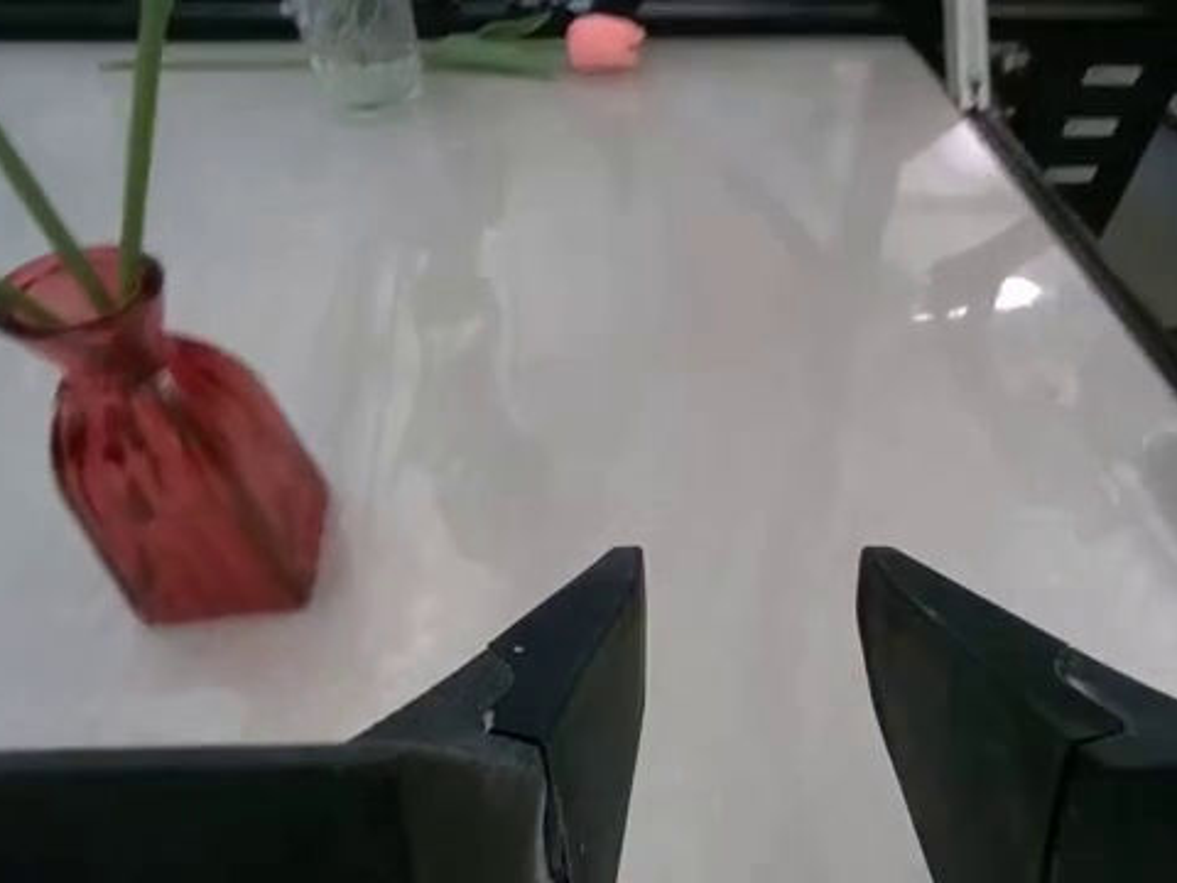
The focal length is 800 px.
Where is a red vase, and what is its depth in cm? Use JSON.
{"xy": [190, 479], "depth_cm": 21.5}
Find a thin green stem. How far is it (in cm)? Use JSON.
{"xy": [128, 273], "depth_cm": 19.3}
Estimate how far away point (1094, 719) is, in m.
0.061
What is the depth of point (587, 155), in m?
0.457
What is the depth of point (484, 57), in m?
0.522
